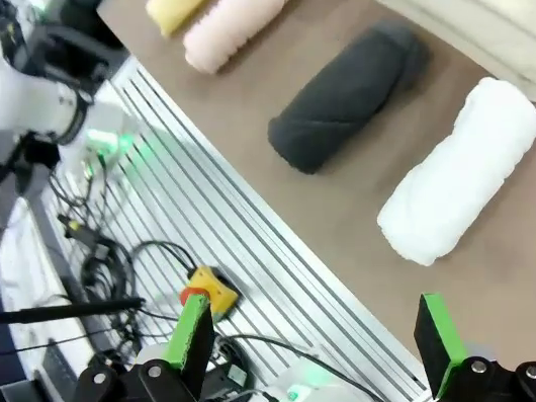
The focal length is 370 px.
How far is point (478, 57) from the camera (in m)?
0.392
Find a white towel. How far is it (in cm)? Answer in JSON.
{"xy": [442, 194], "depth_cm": 33.5}
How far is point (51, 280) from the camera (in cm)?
80.1
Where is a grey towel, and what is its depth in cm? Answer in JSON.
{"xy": [384, 61], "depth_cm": 37.3}
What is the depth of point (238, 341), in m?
0.630
